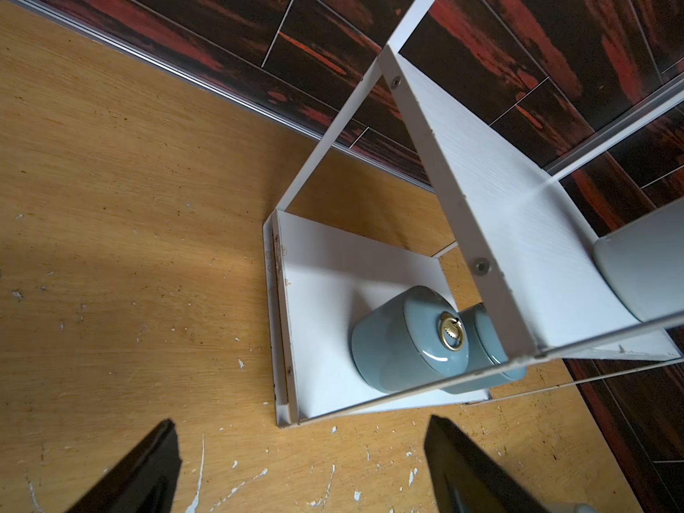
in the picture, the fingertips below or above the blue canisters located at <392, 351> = below
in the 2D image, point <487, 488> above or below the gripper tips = below
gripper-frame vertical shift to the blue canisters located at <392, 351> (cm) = down by 7.8
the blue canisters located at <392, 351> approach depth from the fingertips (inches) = 4.8
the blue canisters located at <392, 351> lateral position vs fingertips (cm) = right by 7.6
